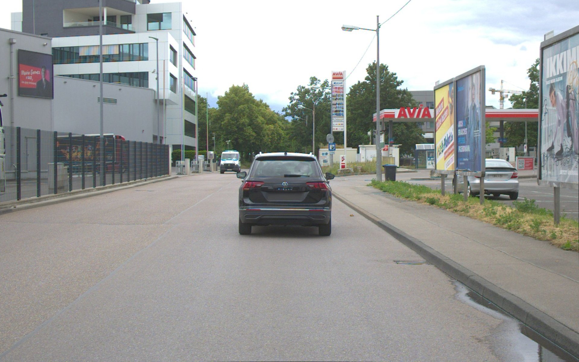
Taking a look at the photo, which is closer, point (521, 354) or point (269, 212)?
point (521, 354)

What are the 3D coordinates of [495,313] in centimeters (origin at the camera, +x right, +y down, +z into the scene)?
(209, 136, 1037)

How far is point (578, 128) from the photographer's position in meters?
18.2

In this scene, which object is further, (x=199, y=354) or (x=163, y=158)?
(x=163, y=158)

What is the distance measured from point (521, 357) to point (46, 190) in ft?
83.8

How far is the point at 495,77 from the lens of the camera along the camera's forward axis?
1010 inches

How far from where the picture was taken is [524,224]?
19.7 m

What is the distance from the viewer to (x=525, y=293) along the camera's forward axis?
11.0 m

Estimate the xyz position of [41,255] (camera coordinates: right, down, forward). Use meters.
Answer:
(-3.75, 1.18, 15.73)

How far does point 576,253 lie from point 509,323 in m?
5.94

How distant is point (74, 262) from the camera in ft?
48.4

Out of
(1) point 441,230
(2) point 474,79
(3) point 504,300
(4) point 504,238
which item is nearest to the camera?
(3) point 504,300

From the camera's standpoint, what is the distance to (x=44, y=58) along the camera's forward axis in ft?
225

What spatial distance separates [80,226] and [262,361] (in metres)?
15.1

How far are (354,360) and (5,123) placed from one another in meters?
23.6

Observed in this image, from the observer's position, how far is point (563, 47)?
19.2 m

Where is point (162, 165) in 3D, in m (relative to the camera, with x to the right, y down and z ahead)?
(-7.58, -0.71, 62.90)

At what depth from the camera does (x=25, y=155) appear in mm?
29274

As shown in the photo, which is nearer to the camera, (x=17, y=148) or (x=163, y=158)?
(x=17, y=148)

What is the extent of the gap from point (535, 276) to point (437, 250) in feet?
12.2

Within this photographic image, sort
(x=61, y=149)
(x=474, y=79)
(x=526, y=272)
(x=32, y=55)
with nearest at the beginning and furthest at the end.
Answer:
(x=526, y=272), (x=474, y=79), (x=61, y=149), (x=32, y=55)

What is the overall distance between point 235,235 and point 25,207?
9.45m

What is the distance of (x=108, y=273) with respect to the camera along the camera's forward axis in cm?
1338
